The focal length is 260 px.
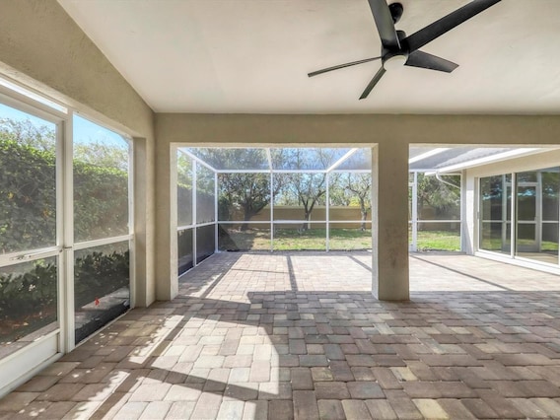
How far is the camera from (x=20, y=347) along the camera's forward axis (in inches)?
78.0

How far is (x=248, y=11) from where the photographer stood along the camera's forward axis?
2.02m

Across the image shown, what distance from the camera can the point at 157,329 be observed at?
2817mm

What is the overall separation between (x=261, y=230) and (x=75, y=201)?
586 centimetres

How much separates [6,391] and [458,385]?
3218 mm

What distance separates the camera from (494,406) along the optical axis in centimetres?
168

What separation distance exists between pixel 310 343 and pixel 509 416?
4.77 feet

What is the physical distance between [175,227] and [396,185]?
3326 mm

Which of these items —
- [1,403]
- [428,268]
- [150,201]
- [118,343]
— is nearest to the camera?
[1,403]

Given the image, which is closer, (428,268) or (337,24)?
(337,24)

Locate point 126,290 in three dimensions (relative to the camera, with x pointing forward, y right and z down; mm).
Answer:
(3350, -1961, 1028)

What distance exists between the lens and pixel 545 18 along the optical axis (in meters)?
2.04

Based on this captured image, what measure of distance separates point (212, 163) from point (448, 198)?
285 inches

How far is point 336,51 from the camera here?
7.98ft

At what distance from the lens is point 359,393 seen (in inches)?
71.2

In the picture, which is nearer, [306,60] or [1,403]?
[1,403]

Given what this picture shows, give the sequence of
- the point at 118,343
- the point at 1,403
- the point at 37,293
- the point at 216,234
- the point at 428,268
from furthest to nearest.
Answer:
the point at 216,234 → the point at 428,268 → the point at 118,343 → the point at 37,293 → the point at 1,403

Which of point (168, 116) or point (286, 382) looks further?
point (168, 116)

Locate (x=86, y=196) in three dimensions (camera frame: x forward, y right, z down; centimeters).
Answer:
(267, -197, -14)

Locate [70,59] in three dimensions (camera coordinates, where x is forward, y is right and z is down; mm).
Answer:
(2130, -1699, -1221)

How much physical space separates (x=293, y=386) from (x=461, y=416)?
42.4 inches

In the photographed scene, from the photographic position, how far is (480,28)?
7.08ft

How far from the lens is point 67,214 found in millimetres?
2347
